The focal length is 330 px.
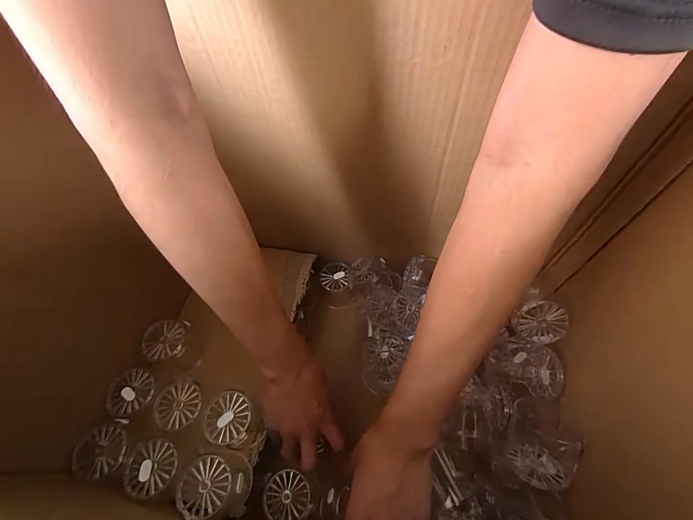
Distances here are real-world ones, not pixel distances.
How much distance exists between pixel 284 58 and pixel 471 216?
0.651 feet

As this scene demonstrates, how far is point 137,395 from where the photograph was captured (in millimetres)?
363

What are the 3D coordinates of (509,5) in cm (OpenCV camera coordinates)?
(10.2, -15.9, 20.6)

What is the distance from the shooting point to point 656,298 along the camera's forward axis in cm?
24.4

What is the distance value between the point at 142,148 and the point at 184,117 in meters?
0.03

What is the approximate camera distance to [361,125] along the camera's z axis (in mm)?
306

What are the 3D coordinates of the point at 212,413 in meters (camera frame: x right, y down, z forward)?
(-0.144, 0.164, 0.353)

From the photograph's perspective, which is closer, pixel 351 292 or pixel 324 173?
pixel 324 173

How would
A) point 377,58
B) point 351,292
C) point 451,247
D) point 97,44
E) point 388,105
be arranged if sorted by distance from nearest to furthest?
point 97,44, point 451,247, point 377,58, point 388,105, point 351,292

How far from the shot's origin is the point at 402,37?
236 millimetres

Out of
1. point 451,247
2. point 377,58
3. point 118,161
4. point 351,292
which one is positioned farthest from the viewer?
point 351,292

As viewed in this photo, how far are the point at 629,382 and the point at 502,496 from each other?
18.1 cm

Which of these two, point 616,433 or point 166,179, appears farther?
point 616,433

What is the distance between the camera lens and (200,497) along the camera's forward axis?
311 millimetres

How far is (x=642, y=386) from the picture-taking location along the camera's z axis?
0.25 m

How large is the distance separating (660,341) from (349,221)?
313 millimetres

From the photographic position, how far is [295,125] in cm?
32.4

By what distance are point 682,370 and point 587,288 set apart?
114 millimetres

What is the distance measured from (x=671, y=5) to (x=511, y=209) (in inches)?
3.70

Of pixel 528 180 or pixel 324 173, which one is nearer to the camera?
pixel 528 180

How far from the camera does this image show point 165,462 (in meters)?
0.33

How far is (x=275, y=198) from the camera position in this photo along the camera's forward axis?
1.333 ft

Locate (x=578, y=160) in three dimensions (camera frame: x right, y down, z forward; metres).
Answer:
(0.116, -0.050, 0.164)
